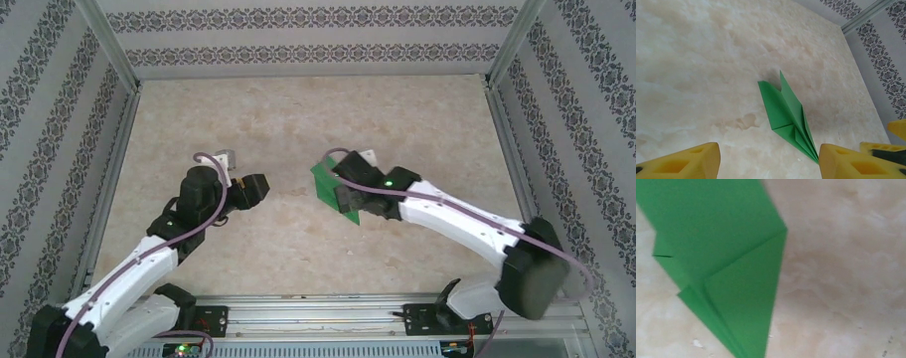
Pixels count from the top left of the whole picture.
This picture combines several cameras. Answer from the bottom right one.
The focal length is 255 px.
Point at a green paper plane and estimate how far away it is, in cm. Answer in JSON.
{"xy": [723, 256], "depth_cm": 19.2}
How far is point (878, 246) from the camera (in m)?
0.24
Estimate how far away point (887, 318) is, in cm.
23.5
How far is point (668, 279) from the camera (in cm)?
20.7
